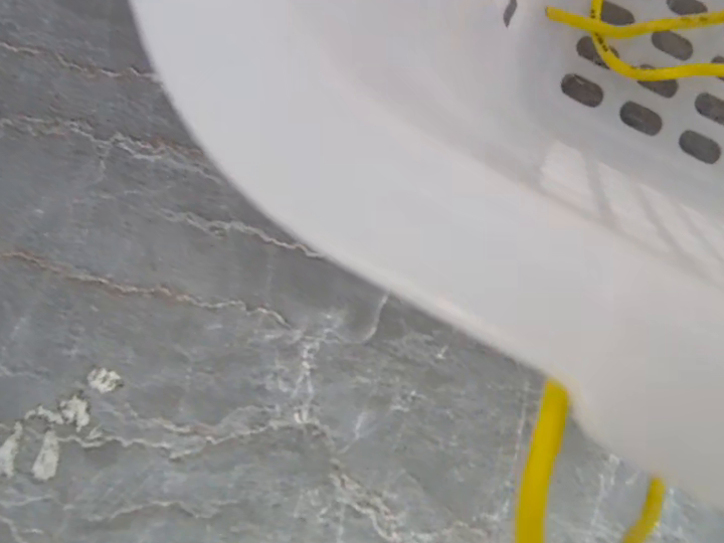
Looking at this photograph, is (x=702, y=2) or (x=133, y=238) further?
(x=133, y=238)

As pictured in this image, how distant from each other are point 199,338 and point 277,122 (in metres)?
0.12

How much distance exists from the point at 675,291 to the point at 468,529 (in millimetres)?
124

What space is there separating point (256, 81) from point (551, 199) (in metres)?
0.03

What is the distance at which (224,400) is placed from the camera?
7.18 inches

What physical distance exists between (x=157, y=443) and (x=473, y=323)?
137 mm

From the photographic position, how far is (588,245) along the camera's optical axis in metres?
0.06

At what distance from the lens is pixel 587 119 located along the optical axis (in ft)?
0.51

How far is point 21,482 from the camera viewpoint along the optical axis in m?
0.19

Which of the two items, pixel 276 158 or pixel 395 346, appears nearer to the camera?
pixel 276 158

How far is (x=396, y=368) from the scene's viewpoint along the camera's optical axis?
0.569 ft

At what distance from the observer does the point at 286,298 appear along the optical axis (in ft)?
0.59

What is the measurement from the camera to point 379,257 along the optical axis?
6.8 cm

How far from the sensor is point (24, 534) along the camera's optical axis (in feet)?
0.63

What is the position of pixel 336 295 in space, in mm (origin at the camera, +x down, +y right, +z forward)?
(5, -4, 176)

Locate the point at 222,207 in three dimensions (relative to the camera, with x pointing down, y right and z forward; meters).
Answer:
(-0.015, -0.032, 0.182)

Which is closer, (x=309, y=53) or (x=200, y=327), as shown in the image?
(x=309, y=53)

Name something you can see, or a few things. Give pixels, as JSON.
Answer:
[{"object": "white perforated plastic basket", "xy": [387, 35]}]
